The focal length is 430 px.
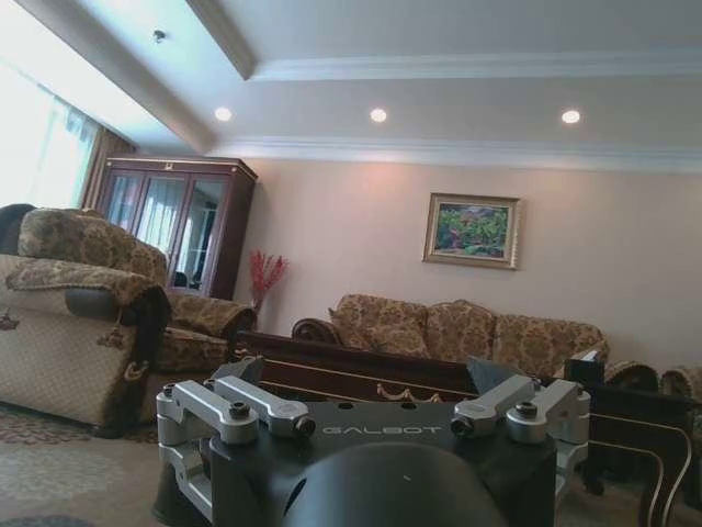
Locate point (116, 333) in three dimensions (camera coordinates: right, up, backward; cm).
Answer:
(-90.6, -26.4, -169.1)

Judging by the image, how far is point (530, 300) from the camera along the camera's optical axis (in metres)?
3.647

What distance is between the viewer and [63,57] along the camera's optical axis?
330.9cm

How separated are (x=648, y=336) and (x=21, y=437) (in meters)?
4.032

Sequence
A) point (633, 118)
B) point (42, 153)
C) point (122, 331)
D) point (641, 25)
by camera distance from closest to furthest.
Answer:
1. point (122, 331)
2. point (641, 25)
3. point (633, 118)
4. point (42, 153)

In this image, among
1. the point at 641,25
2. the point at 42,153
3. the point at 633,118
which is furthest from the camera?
the point at 42,153

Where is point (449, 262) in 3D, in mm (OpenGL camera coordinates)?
(936, 33, -3883)

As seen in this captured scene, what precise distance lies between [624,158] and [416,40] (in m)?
2.152

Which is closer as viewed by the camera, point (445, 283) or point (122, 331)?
point (122, 331)

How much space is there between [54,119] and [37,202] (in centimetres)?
86.1

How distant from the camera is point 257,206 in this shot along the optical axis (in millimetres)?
4489

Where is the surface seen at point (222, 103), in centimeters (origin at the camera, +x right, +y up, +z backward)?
(-117.2, 154.8, -406.7)

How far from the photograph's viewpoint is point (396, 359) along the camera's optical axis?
5.597 ft

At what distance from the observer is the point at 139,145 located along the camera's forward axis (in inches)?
191.07

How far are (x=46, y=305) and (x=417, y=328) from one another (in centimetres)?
250.2

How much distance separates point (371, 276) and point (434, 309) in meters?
0.722

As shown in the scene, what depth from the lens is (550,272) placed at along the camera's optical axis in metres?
3.656

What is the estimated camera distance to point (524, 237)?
12.369 feet

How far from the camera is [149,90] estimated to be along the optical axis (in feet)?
12.817

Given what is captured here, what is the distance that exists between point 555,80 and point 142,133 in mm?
3916

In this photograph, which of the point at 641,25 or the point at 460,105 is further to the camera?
the point at 460,105

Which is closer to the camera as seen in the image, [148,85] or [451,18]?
[451,18]

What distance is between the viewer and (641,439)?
1.465 metres
